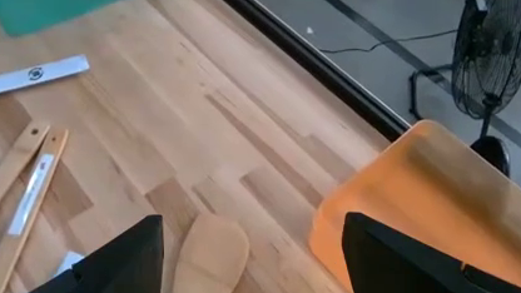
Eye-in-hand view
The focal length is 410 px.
The lateral shift required before the jaws line up with the pale wooden spoon at pixel x=203, y=262 is 1 inch to the left.
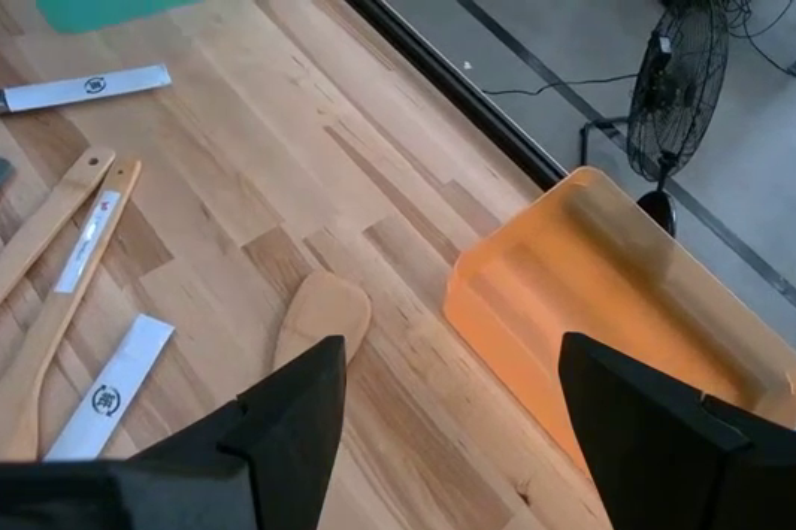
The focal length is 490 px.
The lateral shift required before the jaws line up with the wooden spoon at pixel x=320, y=317 is 3 inches to the left.
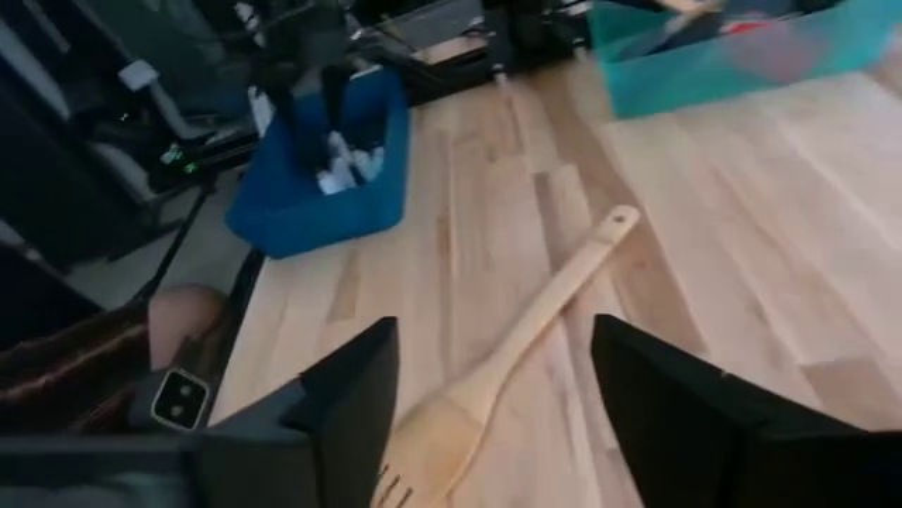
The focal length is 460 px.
The lateral shift required before the jaws line up with the turner at pixel x=509, y=346 is 1 inch to the right.
